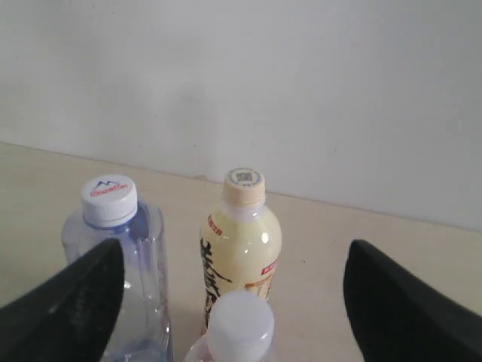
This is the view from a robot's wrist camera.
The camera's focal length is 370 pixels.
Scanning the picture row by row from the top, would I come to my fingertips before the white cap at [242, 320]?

yes

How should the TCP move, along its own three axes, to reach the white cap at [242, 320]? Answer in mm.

right: 2; down: 59; forward: 39

